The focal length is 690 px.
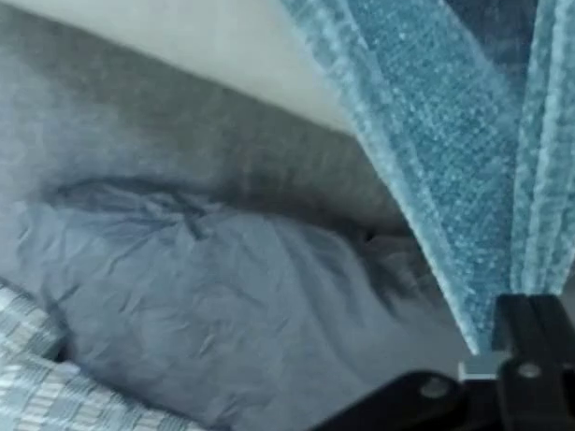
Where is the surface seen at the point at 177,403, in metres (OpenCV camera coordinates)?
(-0.146, 0.254, 0.947)

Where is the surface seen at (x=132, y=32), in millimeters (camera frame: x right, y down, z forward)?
(-112, -136, 552)

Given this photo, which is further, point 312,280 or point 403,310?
point 312,280

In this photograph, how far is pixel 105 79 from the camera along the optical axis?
85.3 centimetres

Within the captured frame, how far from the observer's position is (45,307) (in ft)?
3.229

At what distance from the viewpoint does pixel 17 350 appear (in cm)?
118.0

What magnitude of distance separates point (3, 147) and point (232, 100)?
0.397 meters

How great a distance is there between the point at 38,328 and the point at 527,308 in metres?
1.157

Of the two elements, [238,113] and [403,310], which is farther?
[238,113]

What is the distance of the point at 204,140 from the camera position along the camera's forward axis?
32.53 inches

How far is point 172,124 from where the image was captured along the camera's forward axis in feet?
2.747

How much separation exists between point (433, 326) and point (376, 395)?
1.675 ft

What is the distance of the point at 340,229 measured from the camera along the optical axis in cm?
73.2

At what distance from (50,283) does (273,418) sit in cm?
33.2

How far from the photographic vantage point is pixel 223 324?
0.811 m

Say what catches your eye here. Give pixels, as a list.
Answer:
- fleece [448, 120]

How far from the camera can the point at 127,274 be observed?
0.847m

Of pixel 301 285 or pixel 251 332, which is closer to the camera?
pixel 301 285
